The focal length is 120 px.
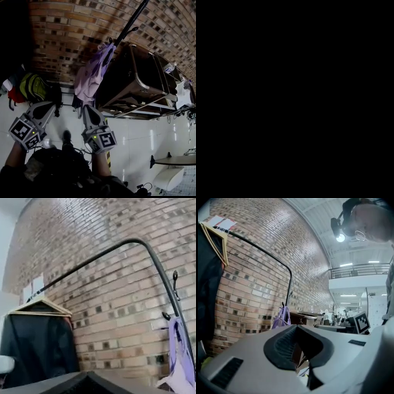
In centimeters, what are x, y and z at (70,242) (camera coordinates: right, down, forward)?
(-26.8, -55.2, 114.5)

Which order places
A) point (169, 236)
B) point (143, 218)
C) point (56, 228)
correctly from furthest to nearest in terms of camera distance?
point (56, 228)
point (143, 218)
point (169, 236)

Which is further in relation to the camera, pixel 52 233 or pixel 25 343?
pixel 52 233

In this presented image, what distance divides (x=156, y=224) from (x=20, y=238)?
99.79 inches

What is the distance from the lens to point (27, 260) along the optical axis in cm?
158.9

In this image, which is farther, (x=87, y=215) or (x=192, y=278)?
(x=87, y=215)

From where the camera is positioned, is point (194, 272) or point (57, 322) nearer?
point (194, 272)

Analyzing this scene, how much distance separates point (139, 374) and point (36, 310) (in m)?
0.782

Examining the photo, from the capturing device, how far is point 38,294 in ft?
2.863

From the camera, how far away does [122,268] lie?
0.793 meters

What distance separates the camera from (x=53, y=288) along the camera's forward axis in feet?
3.613

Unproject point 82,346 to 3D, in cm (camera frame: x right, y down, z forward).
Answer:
(-10.9, 36.2, 78.6)

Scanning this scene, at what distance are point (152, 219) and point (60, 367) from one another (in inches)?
48.12

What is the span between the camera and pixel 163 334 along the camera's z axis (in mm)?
570

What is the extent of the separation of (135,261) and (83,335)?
2.039ft

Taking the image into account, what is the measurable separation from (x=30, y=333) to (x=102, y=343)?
1.551 ft

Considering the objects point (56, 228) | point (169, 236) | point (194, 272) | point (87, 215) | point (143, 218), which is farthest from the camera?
point (56, 228)

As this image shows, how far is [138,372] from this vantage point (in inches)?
22.43

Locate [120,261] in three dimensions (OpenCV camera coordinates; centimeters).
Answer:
(15.8, -24.5, 81.6)

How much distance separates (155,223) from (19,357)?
1.249m

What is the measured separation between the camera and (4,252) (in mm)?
2279

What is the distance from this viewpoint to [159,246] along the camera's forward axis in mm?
706

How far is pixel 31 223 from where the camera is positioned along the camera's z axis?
2.022 meters
